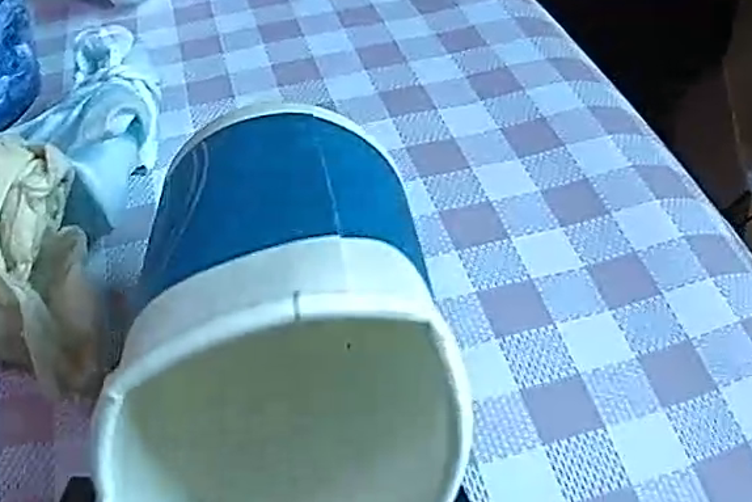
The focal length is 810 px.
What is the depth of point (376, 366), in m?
0.104
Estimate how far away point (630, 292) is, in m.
0.178
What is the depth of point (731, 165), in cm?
69.7
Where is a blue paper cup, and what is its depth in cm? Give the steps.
Position in the image: (283, 410)
Endpoints: (127, 343), (469, 443)
Apparent size = sqrt((469 - 127)^2 + (443 - 343)^2) = 356 px
True size ≈ 4.7 cm
Depth = focal length * true size / apparent size = 810 * 4.7 / 356 = 10.7 cm
